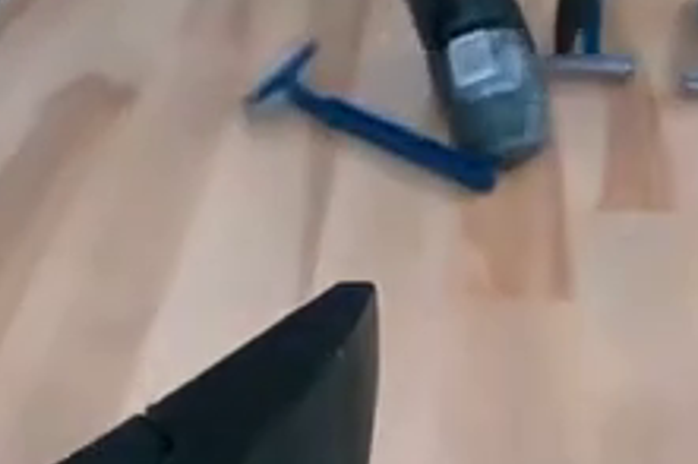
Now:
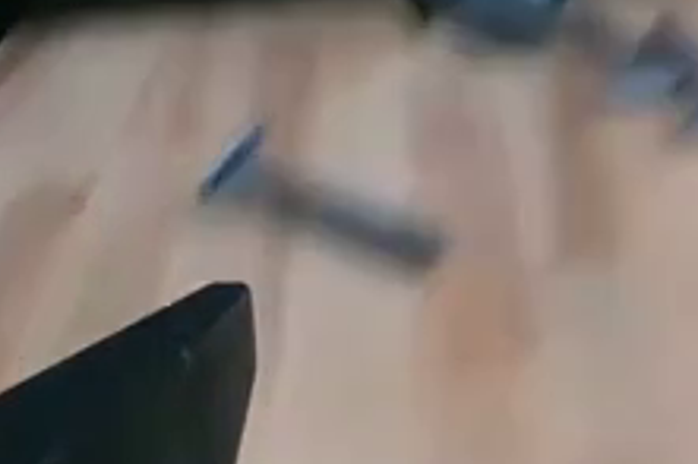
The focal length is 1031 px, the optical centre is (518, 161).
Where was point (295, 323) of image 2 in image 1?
[336, 232]
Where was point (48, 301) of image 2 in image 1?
[94, 187]
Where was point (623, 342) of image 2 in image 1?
[658, 290]
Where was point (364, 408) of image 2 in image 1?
[399, 323]
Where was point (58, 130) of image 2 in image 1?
[111, 24]
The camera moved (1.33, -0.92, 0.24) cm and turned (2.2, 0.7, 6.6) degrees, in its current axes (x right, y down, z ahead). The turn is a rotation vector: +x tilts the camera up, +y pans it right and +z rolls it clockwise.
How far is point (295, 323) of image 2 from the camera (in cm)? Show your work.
Match in image 1: (336, 232)
Lens distortion: small
Without the rotation = (336, 232) rotated by (-2.2, -0.7, -6.6) degrees = (334, 293)
Disparity in x = 334 - 295 = 39 px
Pixels from centre = 334 - 518 = -184 px
Depth = (focal length * move right - pixels from centre * move ahead) / disparity = (1031 * 1.33 - (-184) * 0.24) / 39 = (1371.23 - (-44.16)) / 39 = 1415.39 / 39 = 36.3 cm
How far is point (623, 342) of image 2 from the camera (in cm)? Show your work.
Match in image 1: (658, 290)
Lens distortion: small
Without the rotation = (658, 290) rotated by (-2.2, -0.7, -6.6) degrees = (662, 314)
Disparity in x = 662 - 623 = 39 px
Pixels from centre = 662 - 518 = 144 px
Depth = (focal length * move right - pixels from centre * move ahead) / disparity = (1031 * 1.33 - 144 * 0.24) / 39 = (1371.23 - 34.56) / 39 = 1336.67 / 39 = 34.3 cm
